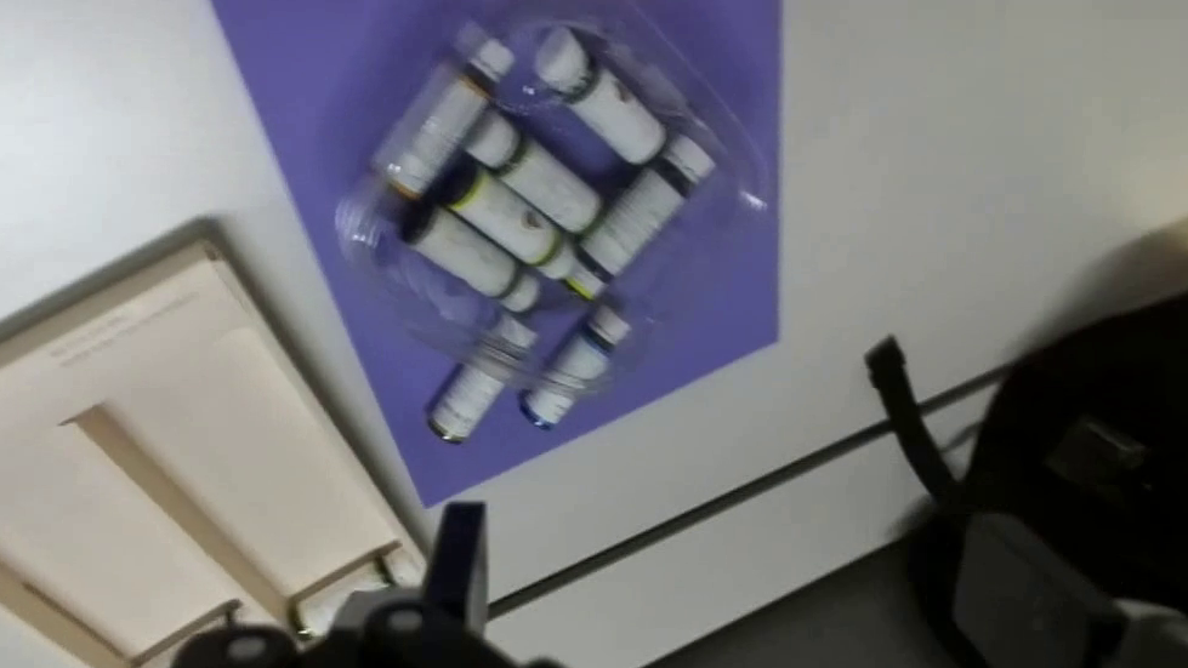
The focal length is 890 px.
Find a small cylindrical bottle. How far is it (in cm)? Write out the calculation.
Location: (501, 147)
Opposite edges: (475, 127), (594, 219)
Size in the image = sqrt((594 - 475)^2 + (219 - 127)^2) = 150 px
Physical size: about 7.5 cm
Distance from the camera = focal length * physical size / size in the image = 890 * 7.5 / 150 = 44.5 cm
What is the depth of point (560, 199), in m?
0.43
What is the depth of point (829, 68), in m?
0.48
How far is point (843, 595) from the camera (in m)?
0.82
